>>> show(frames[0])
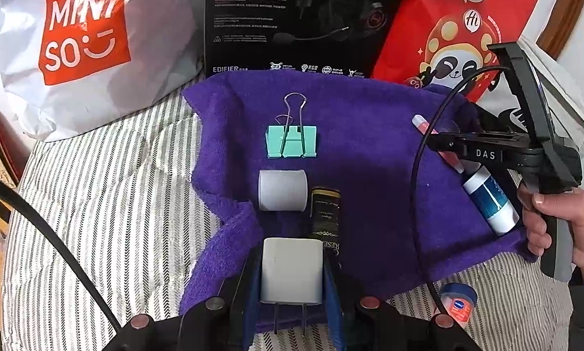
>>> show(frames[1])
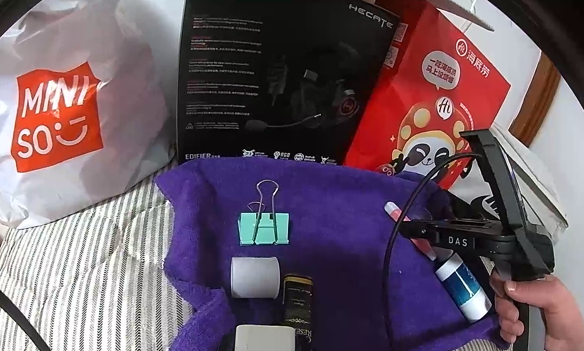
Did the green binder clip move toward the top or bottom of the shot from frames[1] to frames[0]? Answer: top
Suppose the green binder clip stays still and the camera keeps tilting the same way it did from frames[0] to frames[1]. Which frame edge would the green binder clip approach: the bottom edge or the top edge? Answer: the bottom edge
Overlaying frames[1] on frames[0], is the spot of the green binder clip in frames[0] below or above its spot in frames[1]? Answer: above
